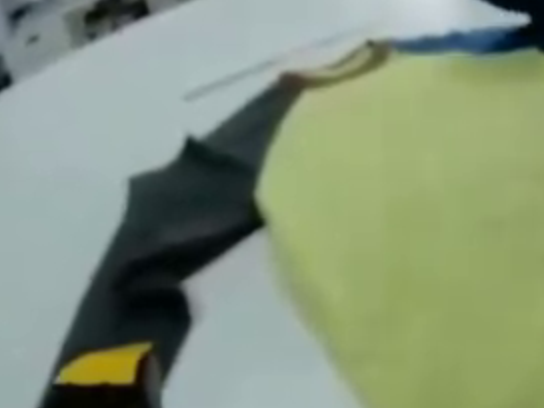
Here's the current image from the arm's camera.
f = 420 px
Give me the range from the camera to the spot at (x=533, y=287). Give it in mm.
195 mm

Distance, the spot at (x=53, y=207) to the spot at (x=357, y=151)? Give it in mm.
310 mm

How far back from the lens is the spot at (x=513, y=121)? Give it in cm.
30.2 cm

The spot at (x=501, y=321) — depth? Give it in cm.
18.8 cm

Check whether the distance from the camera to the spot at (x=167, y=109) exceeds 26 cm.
yes

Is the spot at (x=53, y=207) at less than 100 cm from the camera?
yes

